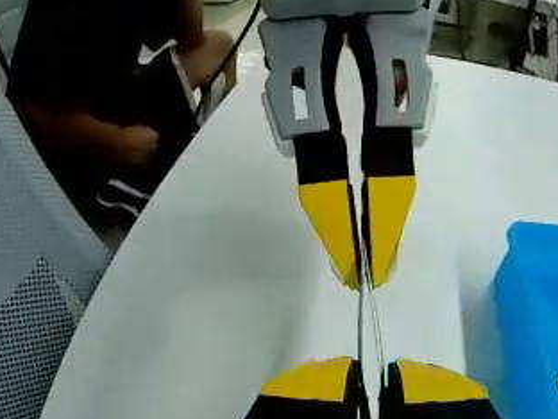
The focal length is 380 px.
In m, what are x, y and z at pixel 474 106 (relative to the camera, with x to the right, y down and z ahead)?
(0.252, -0.136, 0.432)

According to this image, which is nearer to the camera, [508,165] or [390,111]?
[390,111]

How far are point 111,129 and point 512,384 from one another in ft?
2.246

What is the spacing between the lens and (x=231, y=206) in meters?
0.311

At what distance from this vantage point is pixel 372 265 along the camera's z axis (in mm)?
150

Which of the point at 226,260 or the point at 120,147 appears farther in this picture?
the point at 120,147

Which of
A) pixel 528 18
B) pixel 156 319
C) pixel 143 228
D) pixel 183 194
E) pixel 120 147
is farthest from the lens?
pixel 528 18

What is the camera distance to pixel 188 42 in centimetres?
82.3

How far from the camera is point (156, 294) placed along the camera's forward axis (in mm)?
251

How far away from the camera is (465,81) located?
0.492m

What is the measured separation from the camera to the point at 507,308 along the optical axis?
0.203 metres

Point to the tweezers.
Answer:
[365,303]

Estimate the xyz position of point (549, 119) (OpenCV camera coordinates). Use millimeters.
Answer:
(372, -127, 415)

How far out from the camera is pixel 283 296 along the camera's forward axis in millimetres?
247

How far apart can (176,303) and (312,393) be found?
17.9 cm

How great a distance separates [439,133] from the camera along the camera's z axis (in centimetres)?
38.4

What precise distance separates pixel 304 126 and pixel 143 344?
17.0cm

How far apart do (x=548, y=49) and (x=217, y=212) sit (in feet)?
7.230
